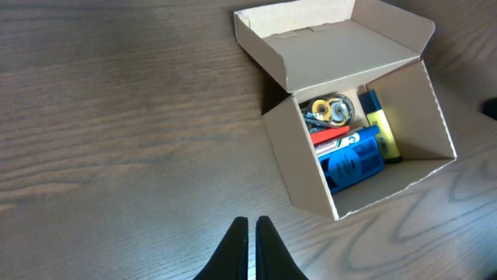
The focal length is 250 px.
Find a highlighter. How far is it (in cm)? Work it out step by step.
Position in the image: (368, 98)
Opposite edges: (366, 92), (394, 162)
Size in the image = sqrt((394 - 366)**2 + (162 - 92)**2) = 75 px
Physical size ~ 11.4 cm
Depth = focal length * physical size / size in the image = 250 * 11.4 / 75 = 38.0 cm
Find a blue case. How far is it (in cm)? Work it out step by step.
Position in the image: (354, 162)
Opposite edges: (348, 146), (363, 179)
Size in the image = sqrt((363 - 348)**2 + (179 - 146)**2) = 36 px
Physical size ~ 5.2 cm
Depth = focal length * physical size / size in the image = 250 * 5.2 / 36 = 36.1 cm
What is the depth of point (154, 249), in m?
0.293
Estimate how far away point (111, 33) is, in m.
0.305
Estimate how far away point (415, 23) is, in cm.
30.8
